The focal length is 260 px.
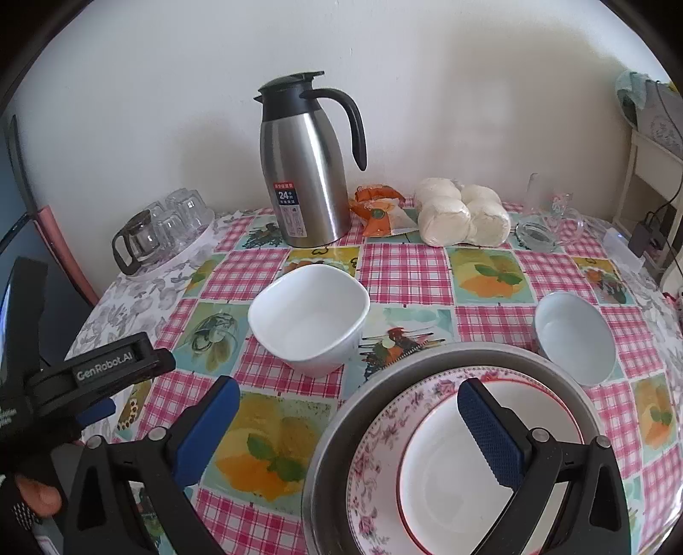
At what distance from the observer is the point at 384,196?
44.7 cm

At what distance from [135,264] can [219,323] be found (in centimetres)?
35.3

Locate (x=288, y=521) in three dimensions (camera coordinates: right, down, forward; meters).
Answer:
(-0.049, 0.189, 0.161)

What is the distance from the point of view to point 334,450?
0.16m

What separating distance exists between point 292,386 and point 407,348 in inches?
5.03

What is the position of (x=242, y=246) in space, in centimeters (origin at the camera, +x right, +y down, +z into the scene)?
(-19.4, -10.1, 45.8)

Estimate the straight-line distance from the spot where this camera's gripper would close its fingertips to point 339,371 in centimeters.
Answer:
14.0

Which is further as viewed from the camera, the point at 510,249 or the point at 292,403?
the point at 510,249

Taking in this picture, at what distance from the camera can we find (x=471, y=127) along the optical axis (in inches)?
15.83

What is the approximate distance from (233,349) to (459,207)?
1.167ft

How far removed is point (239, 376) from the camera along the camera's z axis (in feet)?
0.89

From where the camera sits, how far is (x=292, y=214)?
1.252 ft

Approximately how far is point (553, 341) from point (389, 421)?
195 millimetres

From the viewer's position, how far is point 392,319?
11.82 inches

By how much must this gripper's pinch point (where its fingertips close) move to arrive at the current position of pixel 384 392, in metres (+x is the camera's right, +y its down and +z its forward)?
(0.027, 0.031, 0.054)

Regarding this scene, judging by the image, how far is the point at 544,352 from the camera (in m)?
0.18

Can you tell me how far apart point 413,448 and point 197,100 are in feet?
2.35

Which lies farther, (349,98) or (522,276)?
(522,276)

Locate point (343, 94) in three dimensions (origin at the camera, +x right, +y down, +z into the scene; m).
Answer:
(-0.003, -0.272, 0.267)

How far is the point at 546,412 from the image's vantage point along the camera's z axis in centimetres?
11.7

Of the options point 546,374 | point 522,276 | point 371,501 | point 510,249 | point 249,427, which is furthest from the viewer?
point 510,249

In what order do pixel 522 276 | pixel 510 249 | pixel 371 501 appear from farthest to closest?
pixel 510 249 → pixel 522 276 → pixel 371 501

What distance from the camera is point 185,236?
18.96 inches

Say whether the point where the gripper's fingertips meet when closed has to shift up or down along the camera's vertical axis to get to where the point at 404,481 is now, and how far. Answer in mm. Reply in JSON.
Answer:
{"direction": "down", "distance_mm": 54}

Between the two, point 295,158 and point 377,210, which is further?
point 377,210

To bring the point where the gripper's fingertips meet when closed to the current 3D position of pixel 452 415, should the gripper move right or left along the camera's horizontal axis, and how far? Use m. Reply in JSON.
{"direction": "right", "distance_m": 0.063}

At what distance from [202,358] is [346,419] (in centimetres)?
21.9
